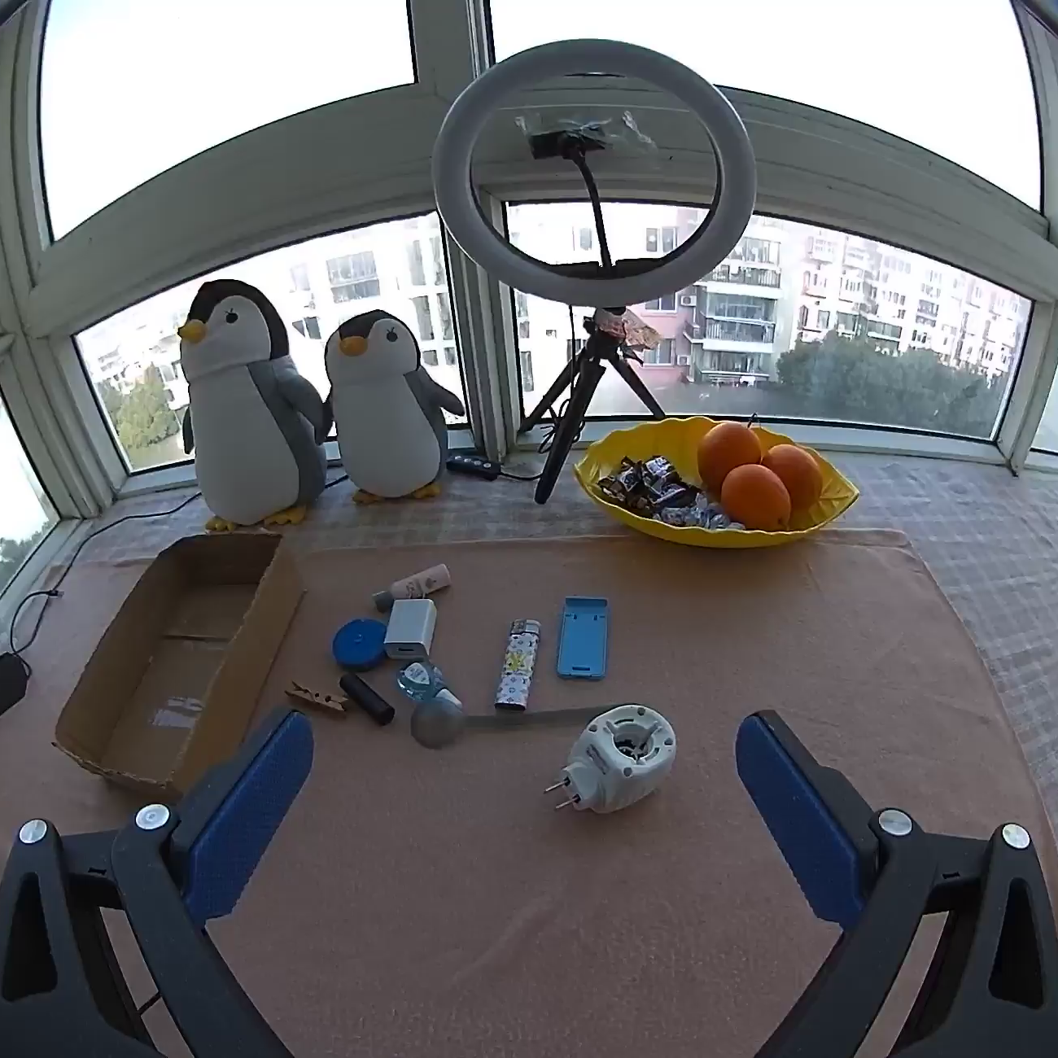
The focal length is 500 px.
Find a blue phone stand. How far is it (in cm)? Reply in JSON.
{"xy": [583, 637], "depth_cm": 39.9}
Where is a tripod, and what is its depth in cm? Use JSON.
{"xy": [603, 342], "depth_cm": 46.5}
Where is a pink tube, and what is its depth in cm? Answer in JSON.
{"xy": [415, 586], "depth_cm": 43.9}
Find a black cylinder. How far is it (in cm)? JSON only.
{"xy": [368, 698], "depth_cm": 35.6}
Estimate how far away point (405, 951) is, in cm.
23.0
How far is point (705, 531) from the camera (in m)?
0.409
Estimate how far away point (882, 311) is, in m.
0.488
